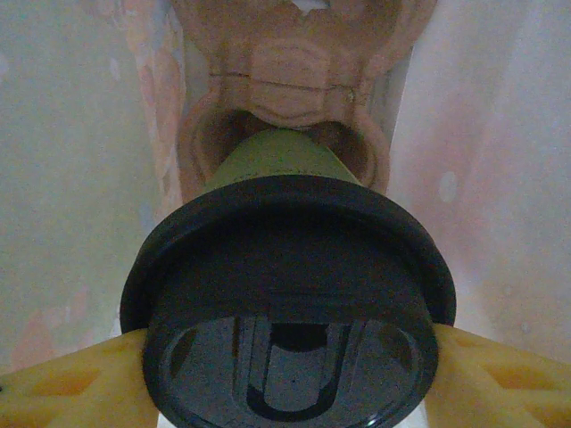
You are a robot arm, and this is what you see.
camera distance the brown moulded carrier seen at (294, 67) minus the takeout coffee seen at (290, 304) (meters)	0.07
farther one between the surface at (309, 309) and the surface at (405, 75)	surface at (405, 75)
distance camera to the surface at (204, 308) (meters)	0.07
the surface at (246, 374) camera range (meters)	0.07
